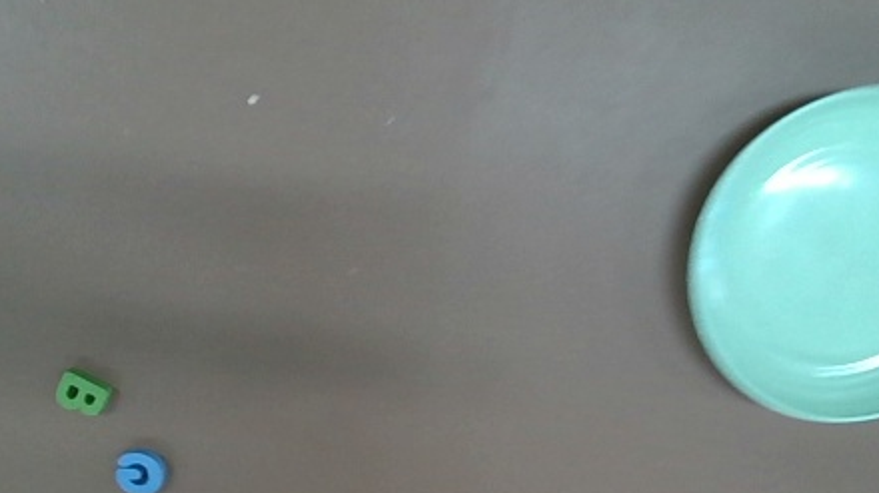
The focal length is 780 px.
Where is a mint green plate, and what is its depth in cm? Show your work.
Pixel: (866, 246)
Endpoints: (865, 88), (865, 420)
Size in pixels = 420 - 88 = 332 px
Actual size: about 19.7 cm
Depth = focal length * actual size / size in pixels = 780 * 19.7 / 332 = 46.3 cm
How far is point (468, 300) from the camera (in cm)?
48.4
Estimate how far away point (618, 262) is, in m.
0.477
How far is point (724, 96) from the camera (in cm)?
45.0
